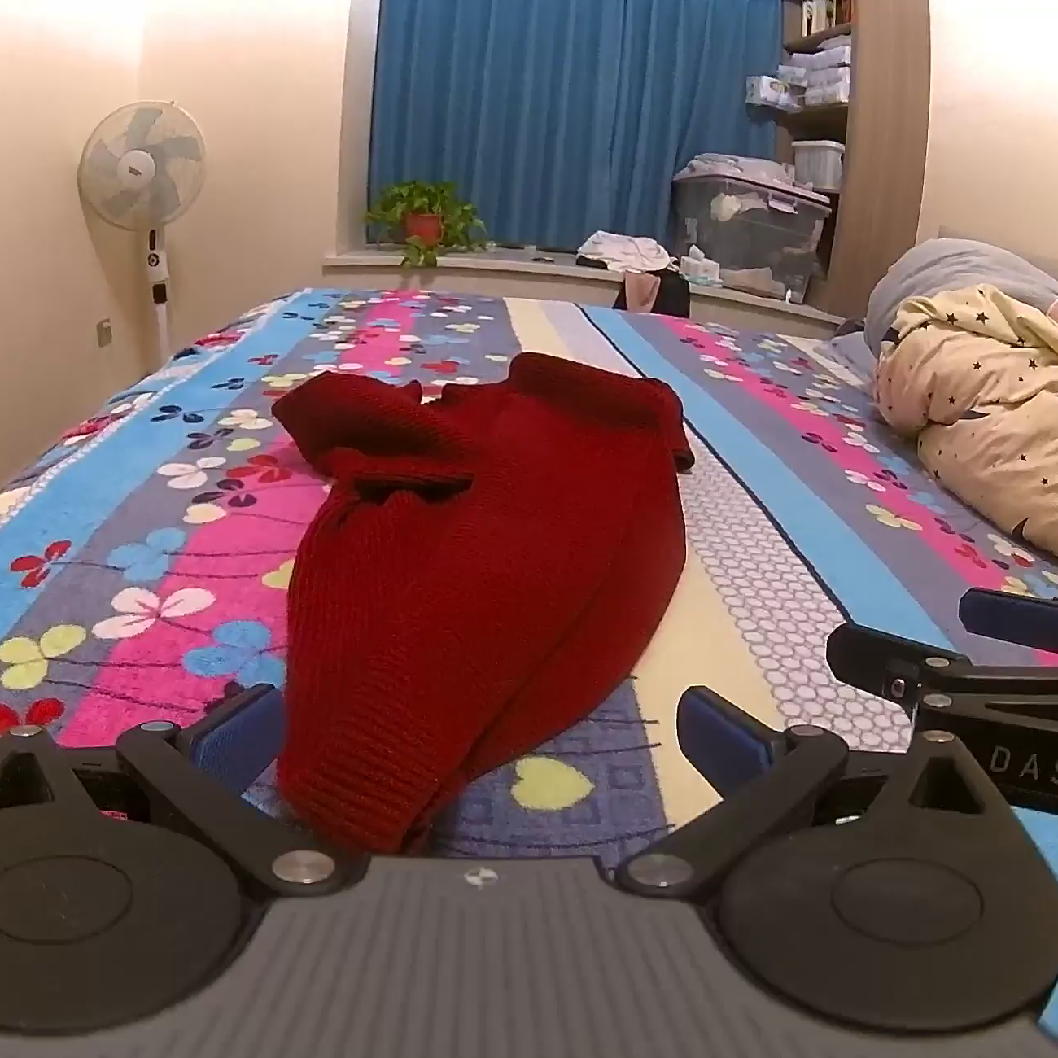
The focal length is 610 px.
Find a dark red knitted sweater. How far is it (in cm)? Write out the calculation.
Location: (469, 554)
Edge pixels: (286, 604), (670, 602)
Size in the image = sqrt((670 - 286)^2 + (604 - 602)^2) = 384 px
Physical size: about 26.1 cm
Depth = focal length * physical size / size in the image = 610 * 26.1 / 384 = 41.5 cm
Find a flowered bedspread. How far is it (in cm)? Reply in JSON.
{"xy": [95, 521], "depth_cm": 45.4}
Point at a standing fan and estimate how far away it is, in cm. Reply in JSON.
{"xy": [143, 170], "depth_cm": 136.8}
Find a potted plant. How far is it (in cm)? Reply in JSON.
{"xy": [426, 216], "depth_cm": 199.7}
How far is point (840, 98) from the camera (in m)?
1.58
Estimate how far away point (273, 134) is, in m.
1.63
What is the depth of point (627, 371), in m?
1.01
